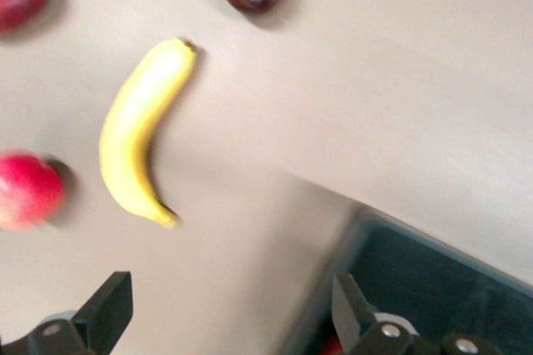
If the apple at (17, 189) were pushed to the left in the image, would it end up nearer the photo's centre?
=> no
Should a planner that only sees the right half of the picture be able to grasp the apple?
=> no
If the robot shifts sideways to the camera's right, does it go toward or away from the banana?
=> away from
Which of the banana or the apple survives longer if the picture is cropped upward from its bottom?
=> the banana
